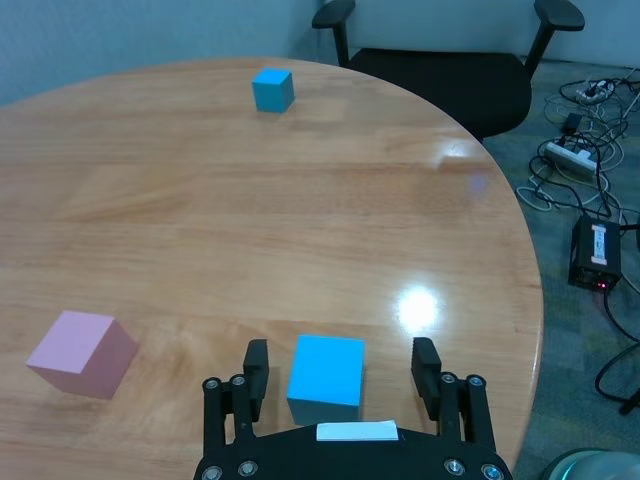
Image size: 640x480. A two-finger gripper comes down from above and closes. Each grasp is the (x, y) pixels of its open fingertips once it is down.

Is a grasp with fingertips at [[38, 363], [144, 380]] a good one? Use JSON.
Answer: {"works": true}

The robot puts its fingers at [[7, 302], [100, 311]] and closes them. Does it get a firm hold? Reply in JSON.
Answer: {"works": false, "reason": "misses"}

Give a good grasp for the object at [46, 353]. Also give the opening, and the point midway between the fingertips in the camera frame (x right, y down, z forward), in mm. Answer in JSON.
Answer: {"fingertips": [[36, 436], [126, 303]], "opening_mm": 75, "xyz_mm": [-119, 61, 203]}

